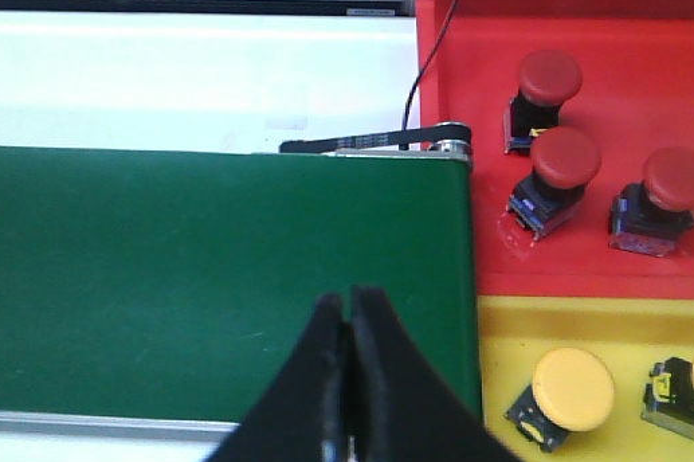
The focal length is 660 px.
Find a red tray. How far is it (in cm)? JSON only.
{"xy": [674, 51], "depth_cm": 49.8}
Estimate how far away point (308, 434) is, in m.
0.071
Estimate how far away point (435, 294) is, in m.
0.340
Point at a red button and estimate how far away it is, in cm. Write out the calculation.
Location: (567, 157)
Edge pixels: (542, 134), (588, 181)
Apparent size = √((588 - 542)² + (181 - 134)²) = 66 px
Real size ≈ 3.6 cm
Distance = focal length × real size / apparent size = 660 × 3.6 / 66 = 36.0 cm
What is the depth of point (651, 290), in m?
0.375
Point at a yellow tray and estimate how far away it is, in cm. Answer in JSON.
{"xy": [632, 459], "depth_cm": 35.9}
